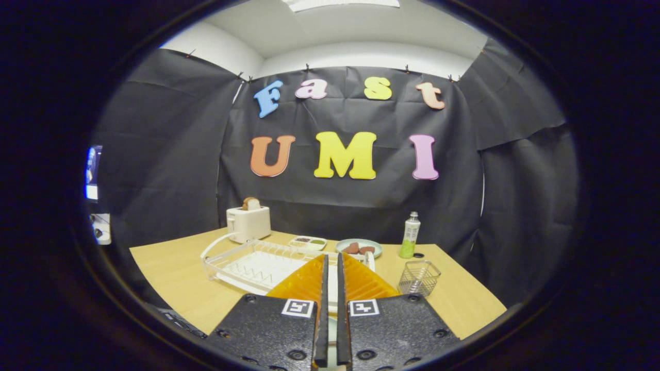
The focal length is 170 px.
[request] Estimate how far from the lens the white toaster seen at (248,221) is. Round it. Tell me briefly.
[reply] Looks like 24in.
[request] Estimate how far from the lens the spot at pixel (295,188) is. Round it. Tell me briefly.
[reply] Looks like 37in.
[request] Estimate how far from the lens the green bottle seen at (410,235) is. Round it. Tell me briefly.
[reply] Looks like 22in.
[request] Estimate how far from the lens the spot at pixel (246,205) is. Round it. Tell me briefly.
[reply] Looks like 26in.
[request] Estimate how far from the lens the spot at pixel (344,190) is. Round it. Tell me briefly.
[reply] Looks like 36in.
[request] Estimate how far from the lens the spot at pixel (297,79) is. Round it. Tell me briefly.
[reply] Looks like 38in.
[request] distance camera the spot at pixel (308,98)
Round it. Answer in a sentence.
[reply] It's about 37in away.
